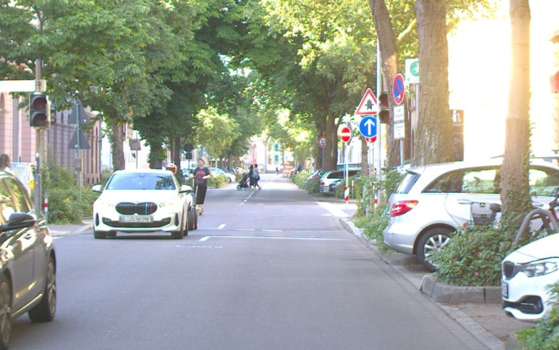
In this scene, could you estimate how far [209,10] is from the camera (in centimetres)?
6705

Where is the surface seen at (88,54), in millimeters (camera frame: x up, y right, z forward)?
(3702, -5910, 53860)

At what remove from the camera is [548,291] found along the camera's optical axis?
14.2 metres

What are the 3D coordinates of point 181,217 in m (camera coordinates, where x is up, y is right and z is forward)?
(-0.84, -1.96, 34.83)

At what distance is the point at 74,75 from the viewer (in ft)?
156

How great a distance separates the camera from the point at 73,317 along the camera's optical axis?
55.3ft

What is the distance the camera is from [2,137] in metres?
67.8

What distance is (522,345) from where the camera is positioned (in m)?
14.5

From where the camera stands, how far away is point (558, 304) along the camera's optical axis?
46.0 feet

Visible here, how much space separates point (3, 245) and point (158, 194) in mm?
20954

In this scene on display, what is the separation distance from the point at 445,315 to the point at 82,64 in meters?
29.4

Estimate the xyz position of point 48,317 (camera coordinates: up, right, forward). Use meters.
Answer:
(-1.33, -2.18, 16.46)

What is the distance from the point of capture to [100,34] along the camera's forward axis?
1766 inches

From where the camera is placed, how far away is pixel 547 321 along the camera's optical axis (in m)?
14.2
